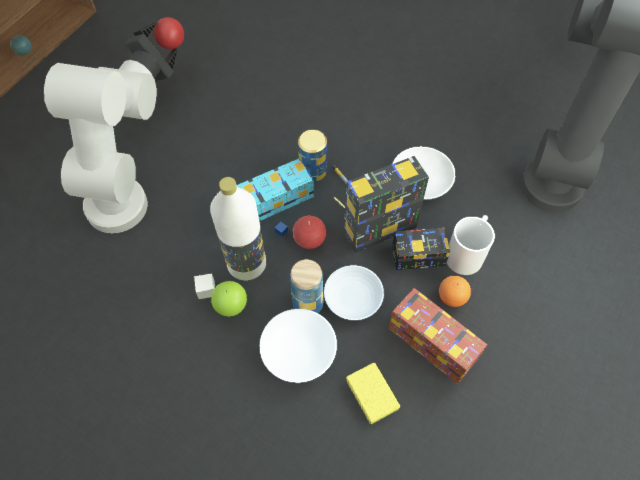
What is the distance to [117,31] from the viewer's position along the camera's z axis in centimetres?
175.6

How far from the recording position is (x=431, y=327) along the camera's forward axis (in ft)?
3.990

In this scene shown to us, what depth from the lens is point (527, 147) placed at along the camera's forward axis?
1.544 metres

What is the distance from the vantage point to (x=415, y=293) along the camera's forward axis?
125.2 centimetres

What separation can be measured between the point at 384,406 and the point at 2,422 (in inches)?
29.63

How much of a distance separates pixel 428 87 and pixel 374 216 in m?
0.528

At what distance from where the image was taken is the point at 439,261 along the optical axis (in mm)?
1361

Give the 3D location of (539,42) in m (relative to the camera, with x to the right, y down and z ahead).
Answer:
(0.609, -0.548, 1.722)

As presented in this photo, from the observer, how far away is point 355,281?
4.468 ft

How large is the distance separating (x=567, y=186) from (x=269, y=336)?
75.1 centimetres

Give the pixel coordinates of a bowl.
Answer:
(298, 345)

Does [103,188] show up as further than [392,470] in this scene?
Yes

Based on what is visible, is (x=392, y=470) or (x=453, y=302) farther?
(x=453, y=302)

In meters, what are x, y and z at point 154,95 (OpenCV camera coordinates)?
(-0.402, -0.351, 1.505)

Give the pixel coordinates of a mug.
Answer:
[470, 238]

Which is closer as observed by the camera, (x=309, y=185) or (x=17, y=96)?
(x=309, y=185)

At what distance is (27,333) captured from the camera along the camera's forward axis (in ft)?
4.311

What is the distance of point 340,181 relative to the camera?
1.499 meters

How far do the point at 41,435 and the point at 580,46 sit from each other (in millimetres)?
1639
